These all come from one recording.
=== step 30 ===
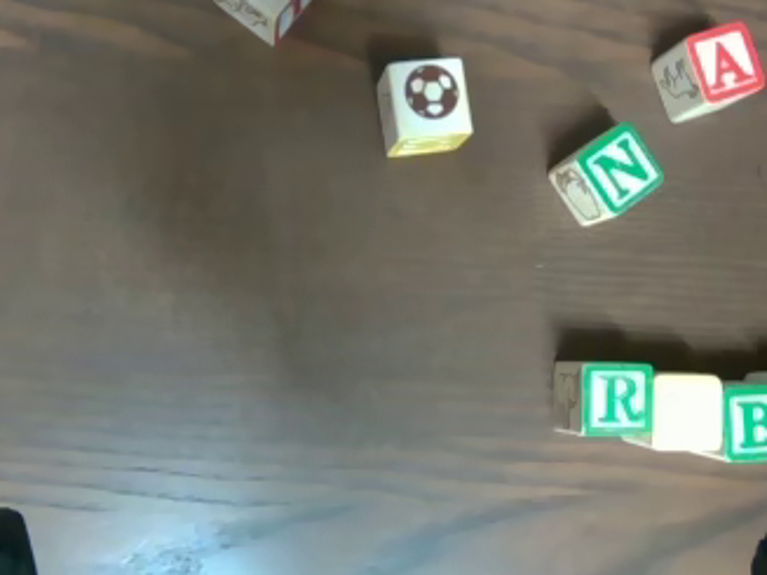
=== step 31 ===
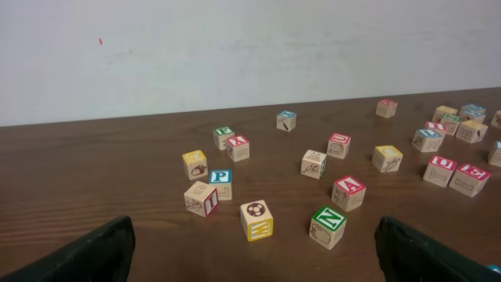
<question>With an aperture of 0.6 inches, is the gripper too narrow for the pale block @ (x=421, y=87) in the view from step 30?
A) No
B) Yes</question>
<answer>B)</answer>
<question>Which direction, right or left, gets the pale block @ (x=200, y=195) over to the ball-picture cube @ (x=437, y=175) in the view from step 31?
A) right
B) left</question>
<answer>A)</answer>
